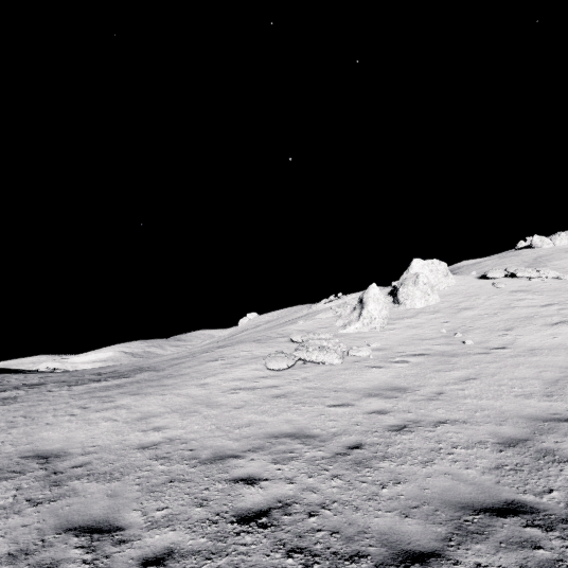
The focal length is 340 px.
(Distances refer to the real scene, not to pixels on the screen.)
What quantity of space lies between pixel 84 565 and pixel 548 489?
6540mm

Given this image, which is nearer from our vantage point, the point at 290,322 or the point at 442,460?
the point at 442,460

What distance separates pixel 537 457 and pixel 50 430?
11911 millimetres

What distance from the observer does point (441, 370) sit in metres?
11.5

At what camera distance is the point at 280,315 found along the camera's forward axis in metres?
75.0

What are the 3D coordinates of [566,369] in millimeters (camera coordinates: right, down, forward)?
(8584, 2641, 10105)

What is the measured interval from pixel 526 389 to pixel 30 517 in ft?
37.3

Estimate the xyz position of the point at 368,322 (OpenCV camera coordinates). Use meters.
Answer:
(4.59, 2.20, 18.30)

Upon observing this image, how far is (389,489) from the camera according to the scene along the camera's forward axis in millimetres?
5299

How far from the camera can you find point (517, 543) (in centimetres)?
386

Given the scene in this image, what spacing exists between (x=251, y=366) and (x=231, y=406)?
4321 mm

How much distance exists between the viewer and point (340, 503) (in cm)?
500

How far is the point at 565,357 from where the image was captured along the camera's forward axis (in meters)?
11.1

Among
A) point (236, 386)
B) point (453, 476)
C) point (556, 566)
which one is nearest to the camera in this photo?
point (556, 566)

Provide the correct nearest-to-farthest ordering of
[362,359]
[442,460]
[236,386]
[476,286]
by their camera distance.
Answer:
[442,460] → [236,386] → [362,359] → [476,286]

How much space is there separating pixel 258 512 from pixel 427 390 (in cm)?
681

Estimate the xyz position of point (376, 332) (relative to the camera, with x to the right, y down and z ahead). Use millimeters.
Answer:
(4985, 2677, 18023)

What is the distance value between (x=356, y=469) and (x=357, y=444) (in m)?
1.05

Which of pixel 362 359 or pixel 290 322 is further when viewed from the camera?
pixel 290 322

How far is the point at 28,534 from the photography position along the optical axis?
486 cm

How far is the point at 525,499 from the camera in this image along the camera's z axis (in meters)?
4.72

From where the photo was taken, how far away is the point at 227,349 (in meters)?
19.1

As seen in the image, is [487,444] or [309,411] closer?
[487,444]
